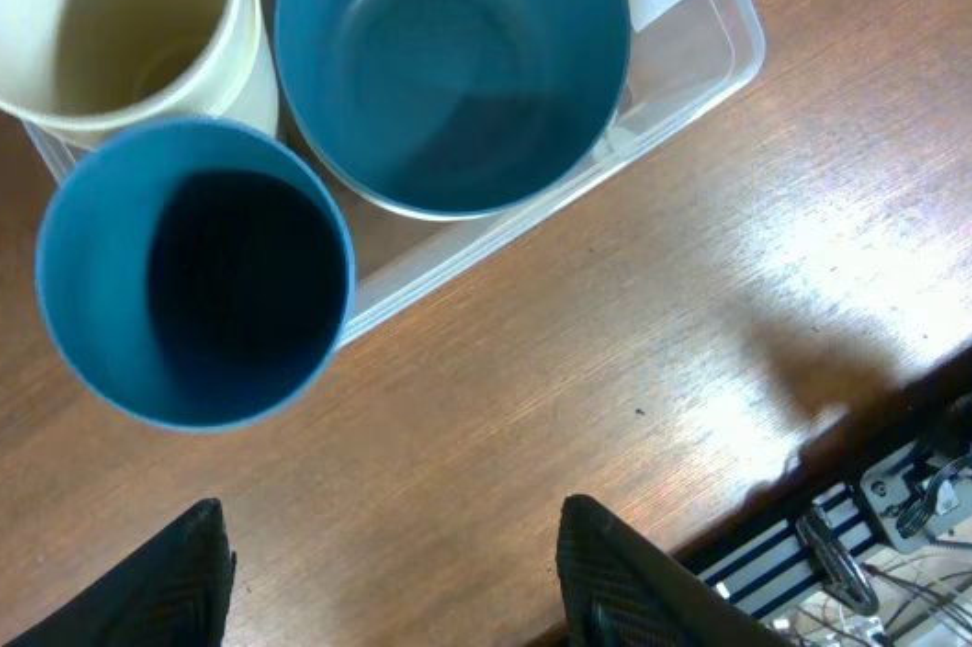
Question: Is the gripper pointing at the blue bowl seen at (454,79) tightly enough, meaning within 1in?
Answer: nope

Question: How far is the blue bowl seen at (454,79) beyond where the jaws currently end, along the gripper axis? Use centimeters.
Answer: 30.0cm

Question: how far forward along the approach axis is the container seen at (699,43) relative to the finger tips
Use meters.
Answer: 0.280m

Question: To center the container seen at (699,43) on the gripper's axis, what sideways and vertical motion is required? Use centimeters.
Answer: right: 16.0cm; up: 6.5cm

